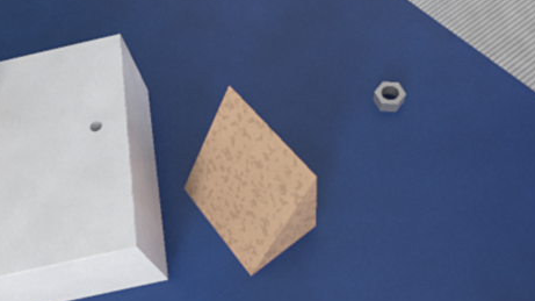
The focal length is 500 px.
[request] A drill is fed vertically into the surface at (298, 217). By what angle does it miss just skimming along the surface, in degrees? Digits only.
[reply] 0
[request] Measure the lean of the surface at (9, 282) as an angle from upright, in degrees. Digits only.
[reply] 0
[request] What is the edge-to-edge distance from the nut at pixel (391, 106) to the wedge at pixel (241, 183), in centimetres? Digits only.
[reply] 8.0
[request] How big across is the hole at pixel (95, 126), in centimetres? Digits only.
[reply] 0.7
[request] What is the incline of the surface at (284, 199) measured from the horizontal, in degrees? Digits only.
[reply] 54
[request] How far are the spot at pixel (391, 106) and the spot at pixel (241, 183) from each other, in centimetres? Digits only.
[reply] 10.9
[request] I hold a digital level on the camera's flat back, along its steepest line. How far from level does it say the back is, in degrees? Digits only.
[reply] 29
